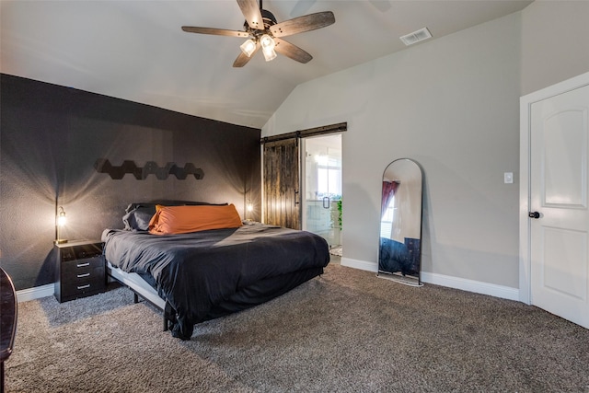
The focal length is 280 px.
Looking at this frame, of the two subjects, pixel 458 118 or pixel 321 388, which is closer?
pixel 321 388

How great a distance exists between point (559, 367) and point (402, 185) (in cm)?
217

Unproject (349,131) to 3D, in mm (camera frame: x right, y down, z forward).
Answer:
(803, -959, 4082)

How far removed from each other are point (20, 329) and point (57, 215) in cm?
132

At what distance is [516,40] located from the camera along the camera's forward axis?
9.22 feet

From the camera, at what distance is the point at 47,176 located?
309cm

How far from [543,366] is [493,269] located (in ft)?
4.44

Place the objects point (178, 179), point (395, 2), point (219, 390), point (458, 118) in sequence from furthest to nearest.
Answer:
point (178, 179) > point (458, 118) > point (395, 2) > point (219, 390)

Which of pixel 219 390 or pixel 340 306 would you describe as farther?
pixel 340 306

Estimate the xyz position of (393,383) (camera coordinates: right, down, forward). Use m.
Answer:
(0.57, 1.08, 1.61)

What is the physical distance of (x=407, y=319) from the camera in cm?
237

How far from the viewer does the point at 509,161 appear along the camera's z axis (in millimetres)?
2859

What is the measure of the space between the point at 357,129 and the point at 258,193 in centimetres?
230

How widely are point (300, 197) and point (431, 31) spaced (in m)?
2.84

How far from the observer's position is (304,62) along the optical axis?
2914 mm

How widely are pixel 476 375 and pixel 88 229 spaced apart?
4060mm

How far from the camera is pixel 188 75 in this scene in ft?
12.2

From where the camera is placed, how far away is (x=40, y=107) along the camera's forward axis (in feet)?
10.0

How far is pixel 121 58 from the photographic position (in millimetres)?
3166

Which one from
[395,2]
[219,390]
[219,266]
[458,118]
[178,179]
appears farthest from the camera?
[178,179]

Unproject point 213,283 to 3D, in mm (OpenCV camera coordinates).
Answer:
(-632, 679, 2160)

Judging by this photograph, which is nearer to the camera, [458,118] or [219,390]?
[219,390]

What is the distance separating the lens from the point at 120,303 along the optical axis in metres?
2.78
